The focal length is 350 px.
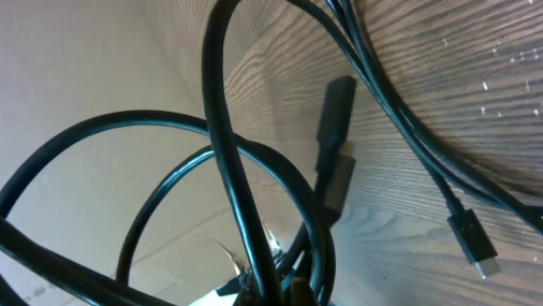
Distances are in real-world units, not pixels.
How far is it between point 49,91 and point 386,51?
76.3 cm

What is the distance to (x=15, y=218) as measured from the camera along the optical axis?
27.83 inches

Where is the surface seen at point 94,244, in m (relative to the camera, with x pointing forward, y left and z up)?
(0.742, 0.370, -0.193)

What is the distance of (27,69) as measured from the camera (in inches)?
28.44

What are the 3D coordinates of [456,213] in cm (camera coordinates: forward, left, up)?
(16.8, -9.2, -3.0)

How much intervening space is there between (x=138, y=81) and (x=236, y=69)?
1.515 feet

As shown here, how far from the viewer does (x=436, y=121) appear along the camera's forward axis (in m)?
0.16

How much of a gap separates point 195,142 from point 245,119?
355 millimetres

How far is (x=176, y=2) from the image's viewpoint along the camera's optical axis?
47.4 centimetres

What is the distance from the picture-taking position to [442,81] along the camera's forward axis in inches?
5.75

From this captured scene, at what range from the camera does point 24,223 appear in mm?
710

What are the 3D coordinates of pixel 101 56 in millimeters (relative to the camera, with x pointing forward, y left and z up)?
(758, 359, 204)

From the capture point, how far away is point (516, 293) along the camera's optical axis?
172 millimetres

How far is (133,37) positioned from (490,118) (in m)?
0.78

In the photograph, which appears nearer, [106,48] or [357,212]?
[357,212]

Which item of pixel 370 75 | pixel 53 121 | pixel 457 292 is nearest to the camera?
pixel 370 75

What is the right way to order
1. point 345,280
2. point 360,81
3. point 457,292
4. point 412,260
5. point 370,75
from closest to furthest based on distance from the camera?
point 370,75 < point 360,81 < point 457,292 < point 412,260 < point 345,280

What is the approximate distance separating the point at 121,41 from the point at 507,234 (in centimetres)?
79.8

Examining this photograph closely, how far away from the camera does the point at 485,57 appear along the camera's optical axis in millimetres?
123

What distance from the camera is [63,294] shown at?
716 mm

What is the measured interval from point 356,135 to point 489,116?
0.10 metres

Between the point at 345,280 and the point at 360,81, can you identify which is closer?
the point at 360,81
